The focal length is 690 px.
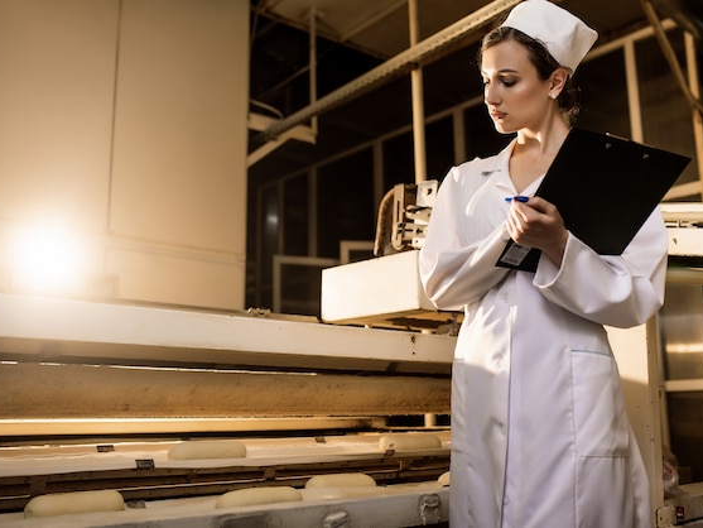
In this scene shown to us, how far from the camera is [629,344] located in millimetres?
1715

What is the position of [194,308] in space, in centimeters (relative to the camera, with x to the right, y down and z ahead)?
(-44, 12, 192)

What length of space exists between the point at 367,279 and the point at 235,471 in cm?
68

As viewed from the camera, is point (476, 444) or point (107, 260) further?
point (107, 260)

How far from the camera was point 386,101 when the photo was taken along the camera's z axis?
6.06 meters

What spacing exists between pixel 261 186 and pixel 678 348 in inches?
190

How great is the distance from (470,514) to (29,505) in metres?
0.77

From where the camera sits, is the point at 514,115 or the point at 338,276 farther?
the point at 338,276

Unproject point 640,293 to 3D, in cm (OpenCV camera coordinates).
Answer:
(50, 5, 118)

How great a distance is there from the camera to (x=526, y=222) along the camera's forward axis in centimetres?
108

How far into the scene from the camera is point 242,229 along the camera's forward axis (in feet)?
13.4

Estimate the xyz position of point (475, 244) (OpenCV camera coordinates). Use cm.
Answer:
(22, -4, 124)

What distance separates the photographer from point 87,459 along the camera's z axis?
1464mm

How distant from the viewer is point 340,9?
4.35m

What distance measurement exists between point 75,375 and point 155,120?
8.50ft

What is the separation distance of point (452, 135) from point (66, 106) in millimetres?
3443

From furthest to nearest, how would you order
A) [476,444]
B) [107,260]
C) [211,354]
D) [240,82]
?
[240,82], [107,260], [211,354], [476,444]

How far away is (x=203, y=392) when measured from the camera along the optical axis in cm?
168

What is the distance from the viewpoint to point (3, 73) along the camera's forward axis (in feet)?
10.9

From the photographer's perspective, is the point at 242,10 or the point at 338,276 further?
the point at 242,10

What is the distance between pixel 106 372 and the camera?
153cm

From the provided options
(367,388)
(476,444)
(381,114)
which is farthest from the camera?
(381,114)

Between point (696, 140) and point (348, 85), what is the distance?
215cm
